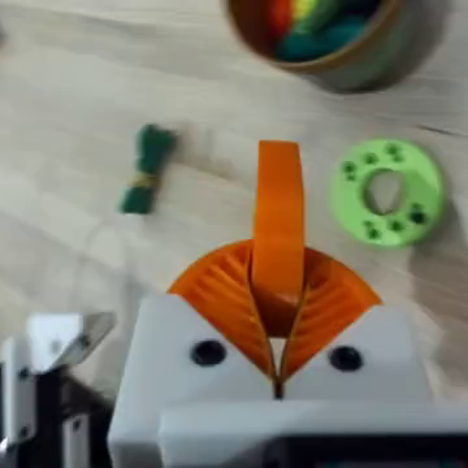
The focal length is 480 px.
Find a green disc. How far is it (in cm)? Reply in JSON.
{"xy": [397, 228], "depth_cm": 37.7}
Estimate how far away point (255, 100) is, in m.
0.459
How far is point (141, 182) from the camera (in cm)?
50.2
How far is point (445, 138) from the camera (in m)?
0.375
